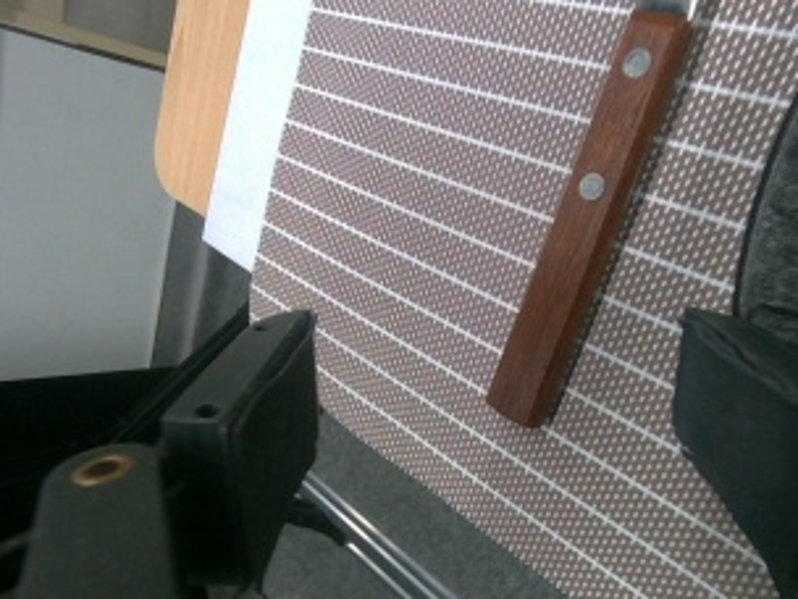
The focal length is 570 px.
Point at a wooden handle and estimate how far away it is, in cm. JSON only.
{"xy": [586, 224], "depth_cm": 13.0}
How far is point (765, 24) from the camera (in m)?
0.117
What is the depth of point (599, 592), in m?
0.144
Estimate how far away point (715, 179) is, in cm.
12.4
